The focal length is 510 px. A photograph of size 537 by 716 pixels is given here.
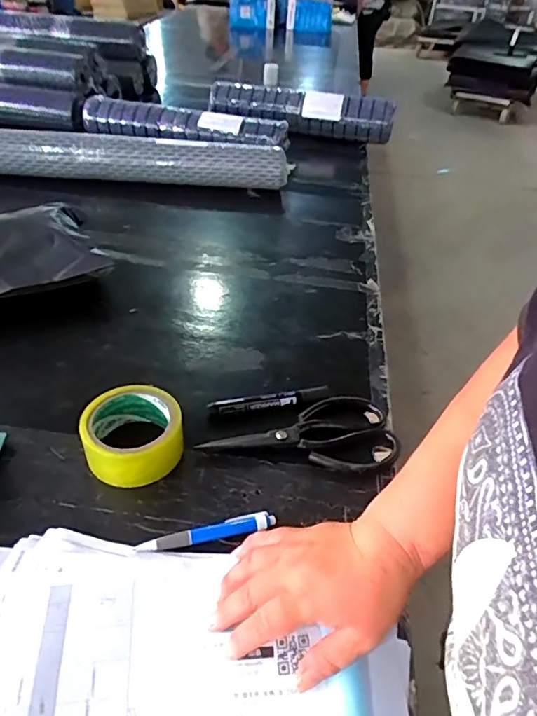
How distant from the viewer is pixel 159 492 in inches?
19.49

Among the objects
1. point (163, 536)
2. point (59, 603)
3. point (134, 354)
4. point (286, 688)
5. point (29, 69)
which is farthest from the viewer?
point (29, 69)

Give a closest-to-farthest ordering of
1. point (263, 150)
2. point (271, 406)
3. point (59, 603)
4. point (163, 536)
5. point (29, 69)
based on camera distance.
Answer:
point (59, 603), point (163, 536), point (271, 406), point (263, 150), point (29, 69)

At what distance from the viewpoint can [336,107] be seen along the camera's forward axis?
51.41 inches

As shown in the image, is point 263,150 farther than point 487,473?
Yes

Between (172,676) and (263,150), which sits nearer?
(172,676)

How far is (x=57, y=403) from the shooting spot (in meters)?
0.565

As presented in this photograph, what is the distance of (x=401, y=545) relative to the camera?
36.2 centimetres

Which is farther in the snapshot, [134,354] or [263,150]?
[263,150]

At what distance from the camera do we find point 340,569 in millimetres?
359

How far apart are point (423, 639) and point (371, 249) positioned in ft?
2.017

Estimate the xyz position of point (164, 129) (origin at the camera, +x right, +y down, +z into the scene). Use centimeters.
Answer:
(-24.8, -54.5, 120.8)

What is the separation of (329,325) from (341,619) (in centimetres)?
43.6

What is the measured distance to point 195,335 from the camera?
683mm

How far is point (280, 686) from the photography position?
361 millimetres

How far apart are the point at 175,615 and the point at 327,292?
51.9 cm

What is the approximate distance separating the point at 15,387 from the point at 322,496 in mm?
362

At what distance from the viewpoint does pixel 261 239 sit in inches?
35.08

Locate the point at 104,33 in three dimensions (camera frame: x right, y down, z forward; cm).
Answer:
(-51.2, -101.1, 157.9)

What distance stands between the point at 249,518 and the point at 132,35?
165.6cm

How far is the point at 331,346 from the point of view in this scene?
68.1cm

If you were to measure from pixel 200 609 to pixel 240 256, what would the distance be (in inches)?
22.68

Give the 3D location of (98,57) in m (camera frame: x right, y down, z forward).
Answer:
(-0.474, -0.837, 1.412)
